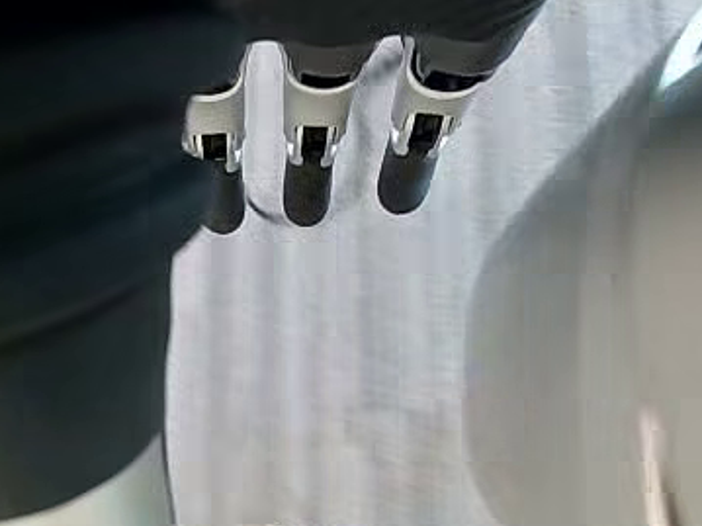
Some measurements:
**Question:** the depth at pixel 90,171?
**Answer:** Around 51 mm.

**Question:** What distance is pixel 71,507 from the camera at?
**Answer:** About 59 mm from the camera.

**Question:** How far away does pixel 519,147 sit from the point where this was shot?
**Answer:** That's 580 mm.

